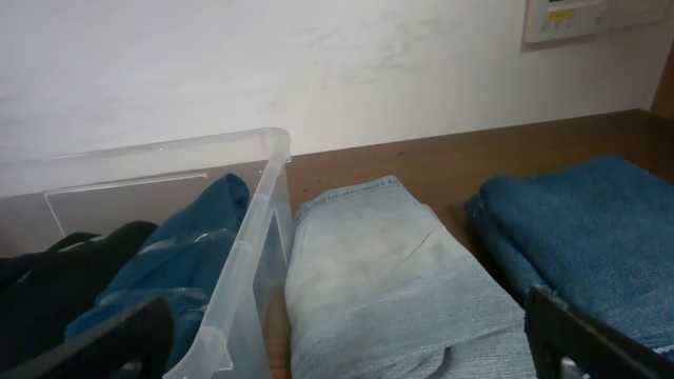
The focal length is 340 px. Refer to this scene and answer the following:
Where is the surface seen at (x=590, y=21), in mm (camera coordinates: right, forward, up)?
(395, 521, 257)

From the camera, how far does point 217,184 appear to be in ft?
1.111

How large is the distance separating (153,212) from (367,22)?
0.403 metres

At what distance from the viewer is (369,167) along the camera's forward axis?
1.808 feet

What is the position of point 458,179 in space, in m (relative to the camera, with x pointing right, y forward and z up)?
(0.177, 0.485, 0.012)

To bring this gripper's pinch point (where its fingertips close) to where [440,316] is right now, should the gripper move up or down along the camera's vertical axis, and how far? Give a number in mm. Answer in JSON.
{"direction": "down", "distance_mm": 53}

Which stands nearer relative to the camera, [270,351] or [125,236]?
[270,351]

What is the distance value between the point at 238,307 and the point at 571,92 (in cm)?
66.0

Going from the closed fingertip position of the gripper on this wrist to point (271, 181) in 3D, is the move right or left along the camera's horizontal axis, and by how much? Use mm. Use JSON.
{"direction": "left", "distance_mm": 47}

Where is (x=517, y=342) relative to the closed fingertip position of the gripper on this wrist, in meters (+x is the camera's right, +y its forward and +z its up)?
(0.112, 0.111, -0.059)

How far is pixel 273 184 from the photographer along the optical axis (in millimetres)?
259

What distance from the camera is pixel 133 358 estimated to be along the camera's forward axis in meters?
0.072

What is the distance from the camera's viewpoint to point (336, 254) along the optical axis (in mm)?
318

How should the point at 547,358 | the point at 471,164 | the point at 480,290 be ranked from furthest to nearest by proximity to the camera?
the point at 471,164
the point at 480,290
the point at 547,358

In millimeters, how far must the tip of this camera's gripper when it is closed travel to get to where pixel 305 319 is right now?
179

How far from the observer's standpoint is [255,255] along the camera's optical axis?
196 millimetres

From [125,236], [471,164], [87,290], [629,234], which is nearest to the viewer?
[629,234]

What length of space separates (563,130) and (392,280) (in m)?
0.493

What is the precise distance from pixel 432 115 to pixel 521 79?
0.157 metres

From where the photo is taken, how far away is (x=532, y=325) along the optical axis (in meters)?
0.083

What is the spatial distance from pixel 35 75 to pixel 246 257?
23.41 inches

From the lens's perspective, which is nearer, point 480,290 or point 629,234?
point 480,290

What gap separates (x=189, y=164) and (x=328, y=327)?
0.226 meters

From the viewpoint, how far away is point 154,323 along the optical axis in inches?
3.13

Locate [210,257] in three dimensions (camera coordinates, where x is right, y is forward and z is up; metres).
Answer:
(-0.103, 0.283, -0.058)

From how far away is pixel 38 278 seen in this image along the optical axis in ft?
0.986

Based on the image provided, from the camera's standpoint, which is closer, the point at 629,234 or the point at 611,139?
the point at 629,234
